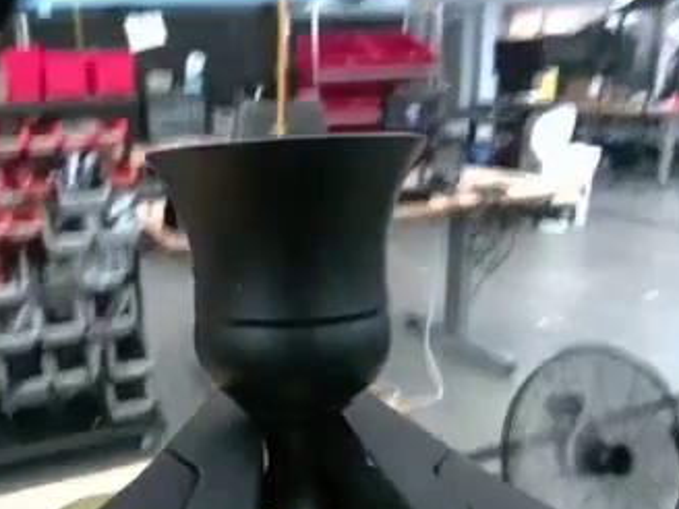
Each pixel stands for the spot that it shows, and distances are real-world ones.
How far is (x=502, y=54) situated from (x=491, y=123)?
0.78 meters

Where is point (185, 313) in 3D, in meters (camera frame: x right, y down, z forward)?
(-0.840, 0.320, 3.547)

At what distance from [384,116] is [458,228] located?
245.9 cm

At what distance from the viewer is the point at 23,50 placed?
1.90 meters

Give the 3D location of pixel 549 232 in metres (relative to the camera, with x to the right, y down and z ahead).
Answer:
(1.495, -0.152, 5.255)

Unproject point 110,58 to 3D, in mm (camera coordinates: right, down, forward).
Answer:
(-726, -624, 2054)

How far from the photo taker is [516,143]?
547.4 centimetres

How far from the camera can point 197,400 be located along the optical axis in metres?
2.63

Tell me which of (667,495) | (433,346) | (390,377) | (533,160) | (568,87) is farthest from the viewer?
(568,87)

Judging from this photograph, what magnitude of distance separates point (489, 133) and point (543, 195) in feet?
8.83

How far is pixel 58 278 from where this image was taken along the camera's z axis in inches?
82.79

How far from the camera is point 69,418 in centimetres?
217.1

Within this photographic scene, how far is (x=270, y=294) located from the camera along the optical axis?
8.3cm

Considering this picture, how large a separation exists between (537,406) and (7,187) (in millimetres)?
1647

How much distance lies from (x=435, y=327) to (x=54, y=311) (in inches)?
72.59

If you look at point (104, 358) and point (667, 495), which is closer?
point (667, 495)

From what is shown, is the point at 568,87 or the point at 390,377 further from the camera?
the point at 568,87

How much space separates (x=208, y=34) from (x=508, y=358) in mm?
3587

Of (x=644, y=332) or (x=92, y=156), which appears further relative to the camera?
(x=644, y=332)

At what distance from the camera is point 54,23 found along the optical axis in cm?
474.8

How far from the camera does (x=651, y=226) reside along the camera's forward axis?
17.809 feet

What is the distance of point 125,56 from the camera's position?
2082 mm

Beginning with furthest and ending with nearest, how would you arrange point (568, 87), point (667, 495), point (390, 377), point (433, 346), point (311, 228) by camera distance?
point (568, 87)
point (433, 346)
point (390, 377)
point (667, 495)
point (311, 228)
